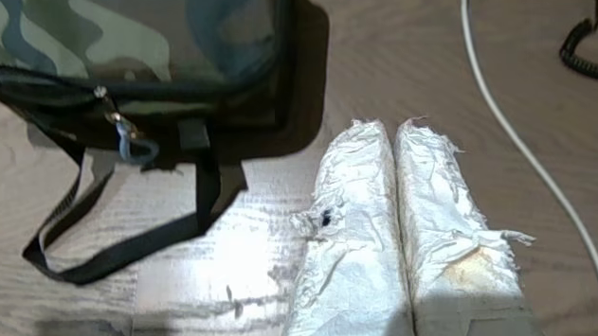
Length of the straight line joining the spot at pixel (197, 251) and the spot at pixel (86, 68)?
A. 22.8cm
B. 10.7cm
A
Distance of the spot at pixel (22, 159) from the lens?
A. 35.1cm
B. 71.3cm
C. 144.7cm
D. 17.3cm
B
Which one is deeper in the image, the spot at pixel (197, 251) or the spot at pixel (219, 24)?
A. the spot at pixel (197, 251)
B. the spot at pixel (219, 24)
A
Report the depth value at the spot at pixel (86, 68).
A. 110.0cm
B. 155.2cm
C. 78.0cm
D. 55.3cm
D
